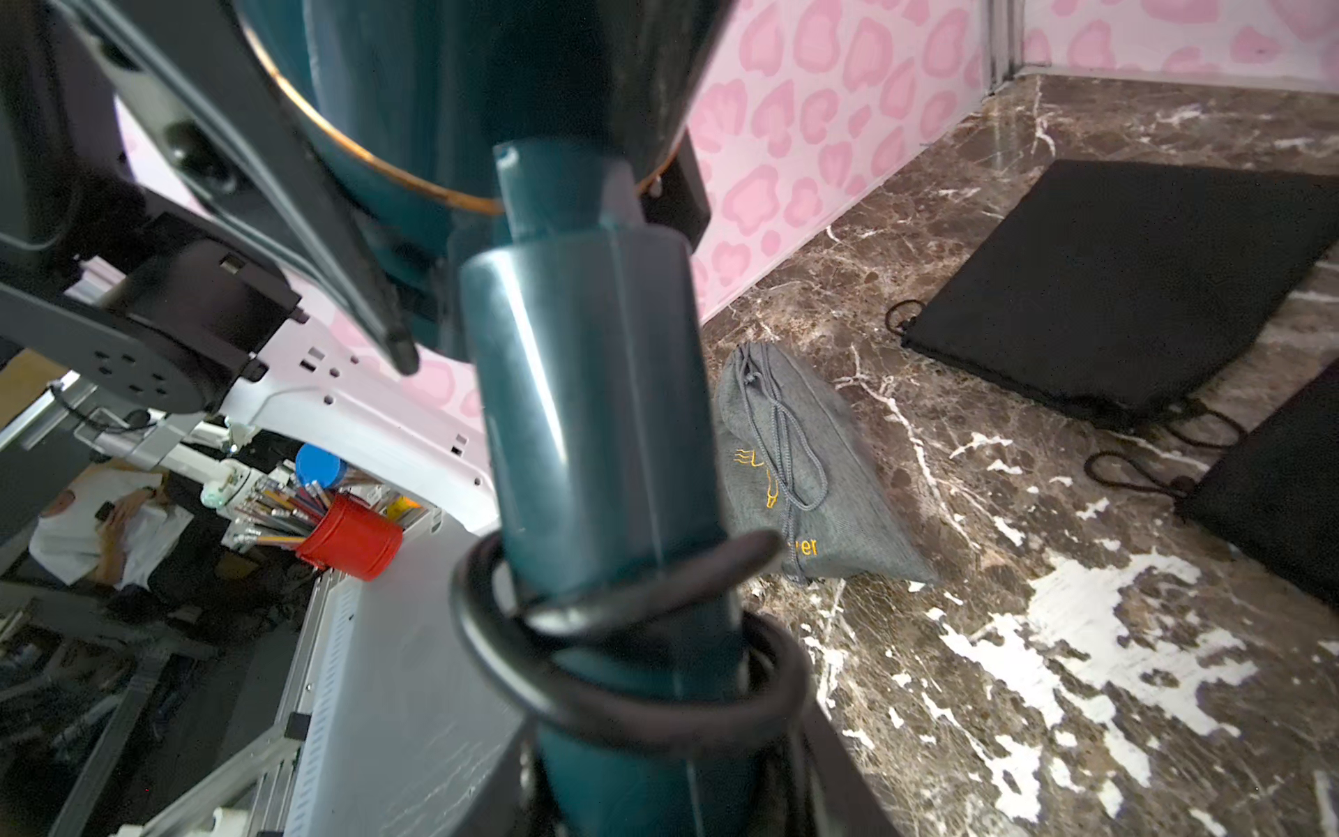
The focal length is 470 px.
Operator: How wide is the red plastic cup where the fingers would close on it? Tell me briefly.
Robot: Around 4.5 inches across.
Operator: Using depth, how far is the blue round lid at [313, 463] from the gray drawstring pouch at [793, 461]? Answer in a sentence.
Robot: The distance is about 26.0 inches.
